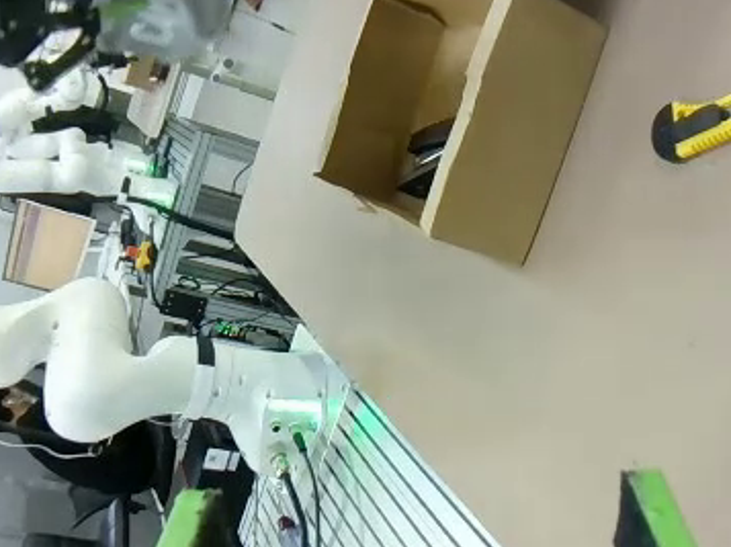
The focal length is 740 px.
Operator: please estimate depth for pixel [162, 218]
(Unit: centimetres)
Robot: approximately 239.8 centimetres
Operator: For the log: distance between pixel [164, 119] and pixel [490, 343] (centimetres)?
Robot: approximately 216.6 centimetres
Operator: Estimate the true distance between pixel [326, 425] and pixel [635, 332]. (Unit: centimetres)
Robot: approximately 66.3 centimetres
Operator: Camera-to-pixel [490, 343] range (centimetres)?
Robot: approximately 53.2 centimetres
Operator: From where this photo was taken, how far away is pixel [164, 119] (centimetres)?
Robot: approximately 246.5 centimetres
